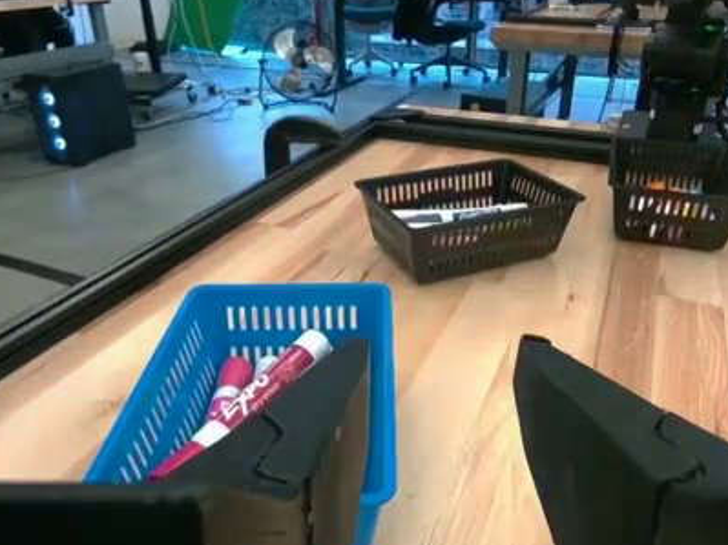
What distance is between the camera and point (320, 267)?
1.562ft

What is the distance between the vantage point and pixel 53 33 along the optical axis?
3.611 metres

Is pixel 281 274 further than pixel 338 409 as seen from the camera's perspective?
Yes

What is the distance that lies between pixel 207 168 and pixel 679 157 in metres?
3.018

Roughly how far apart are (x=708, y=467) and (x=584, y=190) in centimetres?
59.5

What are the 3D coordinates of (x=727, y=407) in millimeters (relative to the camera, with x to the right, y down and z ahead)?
(202, 75, 319)

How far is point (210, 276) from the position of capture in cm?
46.9

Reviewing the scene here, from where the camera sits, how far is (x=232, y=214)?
55.0 cm

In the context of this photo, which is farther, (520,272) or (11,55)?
(11,55)

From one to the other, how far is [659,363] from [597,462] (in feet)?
1.058

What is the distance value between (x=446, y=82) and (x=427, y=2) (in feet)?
2.077

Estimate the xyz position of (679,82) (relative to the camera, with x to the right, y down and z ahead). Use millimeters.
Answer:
(336, -202, 607)

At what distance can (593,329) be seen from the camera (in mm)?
389

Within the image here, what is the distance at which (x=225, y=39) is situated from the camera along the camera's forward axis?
5.088 metres

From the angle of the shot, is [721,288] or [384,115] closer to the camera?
[721,288]

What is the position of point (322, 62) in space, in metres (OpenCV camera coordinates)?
(-0.311, -1.586, 4.463)

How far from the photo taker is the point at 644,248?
19.22 inches

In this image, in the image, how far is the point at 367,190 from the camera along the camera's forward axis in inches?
19.79

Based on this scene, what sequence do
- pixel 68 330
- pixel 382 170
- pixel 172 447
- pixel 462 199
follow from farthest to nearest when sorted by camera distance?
pixel 382 170 > pixel 462 199 > pixel 68 330 > pixel 172 447

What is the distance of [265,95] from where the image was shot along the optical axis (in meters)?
4.552

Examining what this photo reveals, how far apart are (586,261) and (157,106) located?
4515 millimetres

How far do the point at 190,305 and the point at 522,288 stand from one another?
0.793 ft

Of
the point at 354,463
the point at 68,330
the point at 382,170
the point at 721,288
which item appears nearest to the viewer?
the point at 354,463
